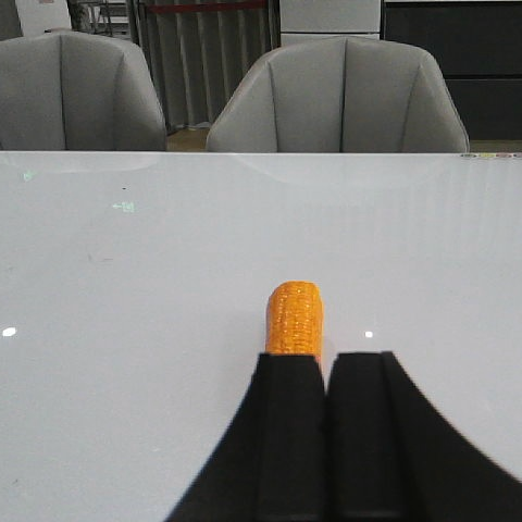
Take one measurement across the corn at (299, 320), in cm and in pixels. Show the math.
True size ≈ 4.1 cm
Endpoints: (266, 319), (323, 321)
Size in the image = √((323 − 266)² + (321 − 319)²) = 57 px
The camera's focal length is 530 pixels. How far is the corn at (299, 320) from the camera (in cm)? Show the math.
Depth = focal length × true size / size in the image = 530 × 4.1 / 57 = 38.1 cm
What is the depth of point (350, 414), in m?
0.098
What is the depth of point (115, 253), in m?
0.566
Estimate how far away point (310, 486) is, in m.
0.081
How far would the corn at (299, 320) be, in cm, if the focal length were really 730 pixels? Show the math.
Depth = focal length × true size / size in the image = 730 × 4.1 / 57 = 52.5 cm
